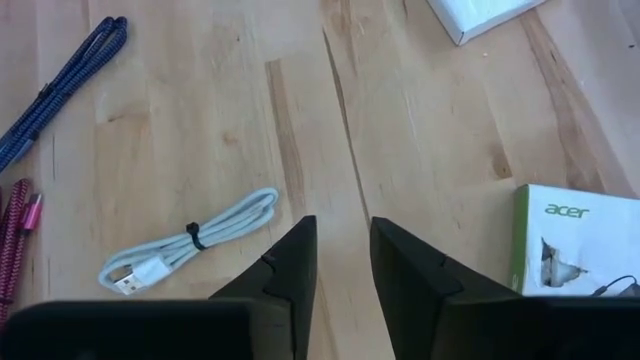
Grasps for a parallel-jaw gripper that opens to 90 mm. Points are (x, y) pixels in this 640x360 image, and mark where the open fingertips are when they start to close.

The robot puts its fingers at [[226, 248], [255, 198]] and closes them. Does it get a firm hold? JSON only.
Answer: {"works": false, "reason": "too_narrow"}

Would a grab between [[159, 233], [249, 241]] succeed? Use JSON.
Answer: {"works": false, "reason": "too_narrow"}

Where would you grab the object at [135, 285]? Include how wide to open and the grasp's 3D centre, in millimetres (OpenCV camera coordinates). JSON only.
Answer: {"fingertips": [[189, 209], [209, 270]], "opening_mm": 40, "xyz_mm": [-73, 38, 202]}

